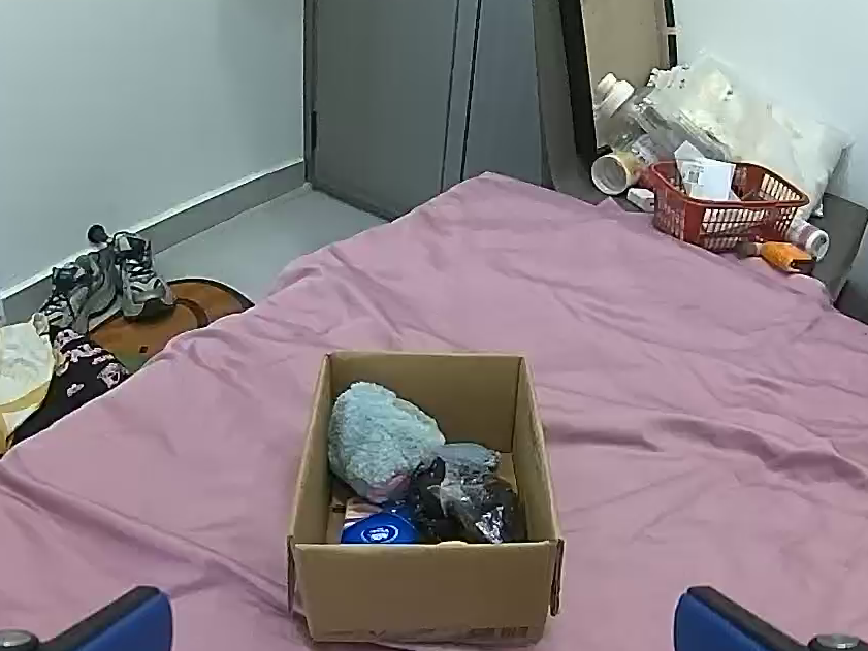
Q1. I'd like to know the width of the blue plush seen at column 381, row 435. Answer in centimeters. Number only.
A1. 7.3

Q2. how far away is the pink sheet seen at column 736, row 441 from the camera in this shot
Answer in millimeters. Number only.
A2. 608

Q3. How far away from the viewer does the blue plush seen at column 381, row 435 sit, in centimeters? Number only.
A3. 50.9

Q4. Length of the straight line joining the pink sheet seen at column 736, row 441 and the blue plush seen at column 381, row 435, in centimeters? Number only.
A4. 30.7

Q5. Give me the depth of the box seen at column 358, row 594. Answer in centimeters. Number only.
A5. 43.0

